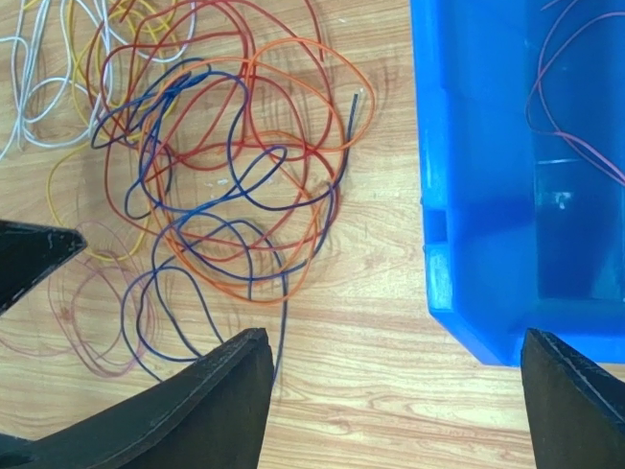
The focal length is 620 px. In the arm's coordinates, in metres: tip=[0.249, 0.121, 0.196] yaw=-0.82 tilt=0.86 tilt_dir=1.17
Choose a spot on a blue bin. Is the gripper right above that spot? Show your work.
Blue bin: at (469, 141)
Spot straight below the gripper: (554, 265)
Gap right in the image: about -0.013 m
Gap up in the image: about 0.055 m
Image right, in the arm's axes = (cos(yaw), sin(yaw)) = (cos(-0.82), sin(-0.82)) = (0.682, -0.731)
Image up, in the arm's axes = (-sin(yaw), cos(yaw)) = (0.731, 0.682)
Move = gap right * image right + gap up * image up = -0.013 * (0.682, -0.731) + 0.055 * (0.731, 0.682) = (0.031, 0.047) m
New position = tip + move = (0.249, 0.121) + (0.031, 0.047) = (0.280, 0.168) m
Length of the move = sqrt(0.031^2 + 0.047^2) = 0.056 m
Lined up (within 0.02 m)? 0.056 >= 0.02, so no
